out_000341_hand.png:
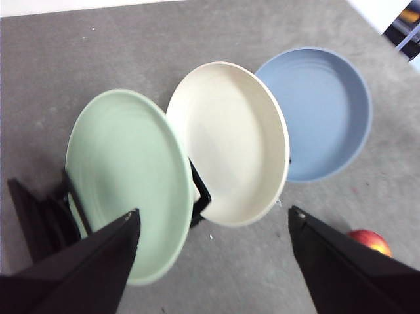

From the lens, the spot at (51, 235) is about 34.7 centimeters away.
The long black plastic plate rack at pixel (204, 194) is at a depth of 37.1 centimeters.
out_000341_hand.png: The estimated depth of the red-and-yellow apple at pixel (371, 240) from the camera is 41.9 centimeters.
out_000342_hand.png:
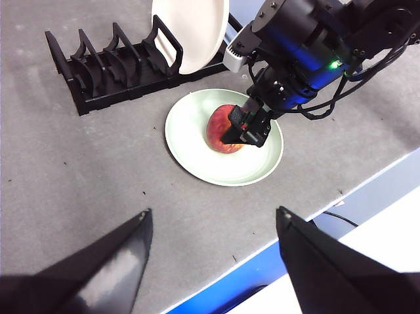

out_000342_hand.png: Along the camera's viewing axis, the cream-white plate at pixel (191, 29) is 54.0 centimeters out.
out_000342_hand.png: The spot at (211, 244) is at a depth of 41.6 centimeters.
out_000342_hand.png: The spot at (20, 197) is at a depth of 40.6 centimeters.
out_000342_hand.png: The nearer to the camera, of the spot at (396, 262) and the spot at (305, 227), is the spot at (305, 227).
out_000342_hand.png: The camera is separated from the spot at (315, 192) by 48.9 centimeters.
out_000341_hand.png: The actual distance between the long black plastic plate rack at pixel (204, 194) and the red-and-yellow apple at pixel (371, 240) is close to 24.7 centimeters.
